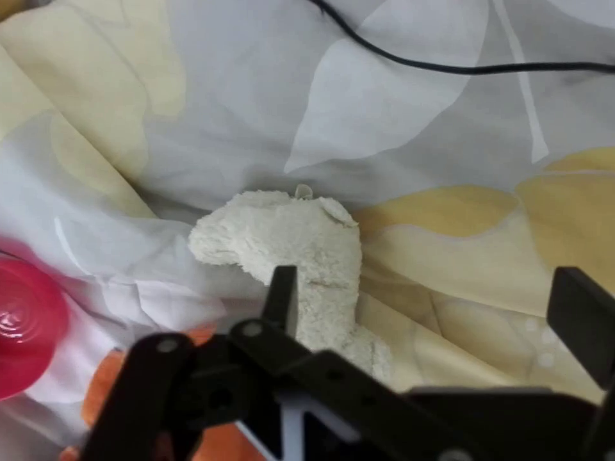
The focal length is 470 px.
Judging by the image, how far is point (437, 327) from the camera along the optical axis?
0.38 metres

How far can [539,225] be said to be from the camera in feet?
1.08

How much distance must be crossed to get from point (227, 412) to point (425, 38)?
287mm

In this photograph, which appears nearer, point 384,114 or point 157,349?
point 157,349

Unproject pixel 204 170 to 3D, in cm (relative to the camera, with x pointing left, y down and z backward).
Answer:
(7.9, -4.6, -36.9)

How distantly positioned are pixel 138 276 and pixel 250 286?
86 mm

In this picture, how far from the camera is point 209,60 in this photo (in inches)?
13.84

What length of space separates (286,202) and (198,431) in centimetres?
24.5

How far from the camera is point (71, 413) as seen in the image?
0.44m

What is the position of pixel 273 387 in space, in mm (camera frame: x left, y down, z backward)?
(7, 32, -98)

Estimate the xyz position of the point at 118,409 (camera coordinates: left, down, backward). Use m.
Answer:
(0.035, 0.033, -0.089)

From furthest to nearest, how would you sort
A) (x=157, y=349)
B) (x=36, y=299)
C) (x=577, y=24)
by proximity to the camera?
1. (x=36, y=299)
2. (x=577, y=24)
3. (x=157, y=349)

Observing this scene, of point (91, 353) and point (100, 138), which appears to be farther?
point (91, 353)

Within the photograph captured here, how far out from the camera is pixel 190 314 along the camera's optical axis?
39.6 centimetres

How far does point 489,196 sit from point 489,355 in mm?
136

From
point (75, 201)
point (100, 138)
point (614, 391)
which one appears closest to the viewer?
point (614, 391)

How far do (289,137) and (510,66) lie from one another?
16.1 centimetres

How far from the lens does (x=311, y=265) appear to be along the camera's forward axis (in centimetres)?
30.7

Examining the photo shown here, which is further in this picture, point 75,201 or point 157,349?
point 75,201

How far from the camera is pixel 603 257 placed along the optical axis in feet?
1.11

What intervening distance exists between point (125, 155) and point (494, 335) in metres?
0.33

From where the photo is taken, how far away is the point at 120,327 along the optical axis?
0.42 meters

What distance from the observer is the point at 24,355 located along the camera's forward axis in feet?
1.38
